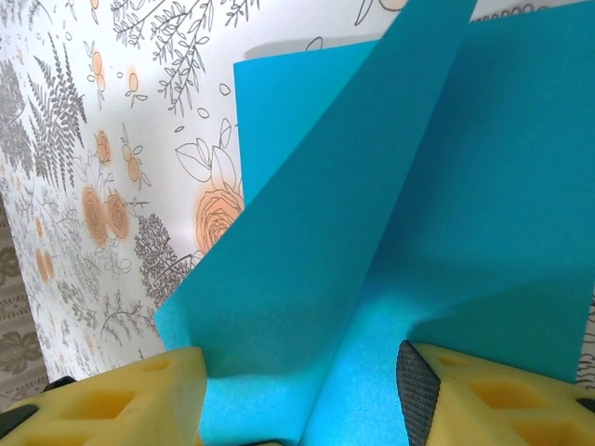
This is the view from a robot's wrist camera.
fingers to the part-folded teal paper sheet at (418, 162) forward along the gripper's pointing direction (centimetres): 1
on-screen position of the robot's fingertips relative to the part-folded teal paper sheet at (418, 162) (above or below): below
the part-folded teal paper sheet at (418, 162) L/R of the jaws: right
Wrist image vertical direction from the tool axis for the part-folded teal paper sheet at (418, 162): up
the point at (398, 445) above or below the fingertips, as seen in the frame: below
